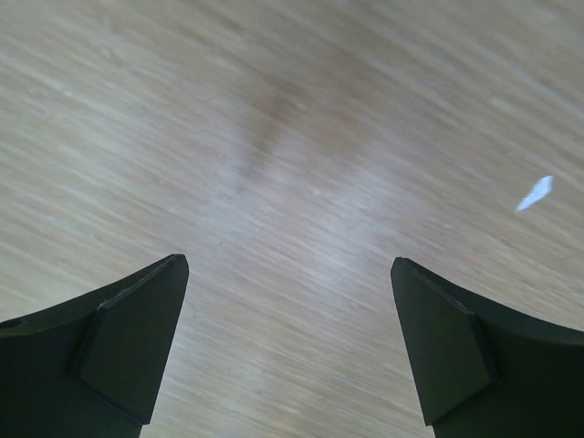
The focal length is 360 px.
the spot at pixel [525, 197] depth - 24.5 cm
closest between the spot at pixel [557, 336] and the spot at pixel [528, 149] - the spot at pixel [557, 336]
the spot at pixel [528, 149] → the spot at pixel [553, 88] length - 3.8 cm
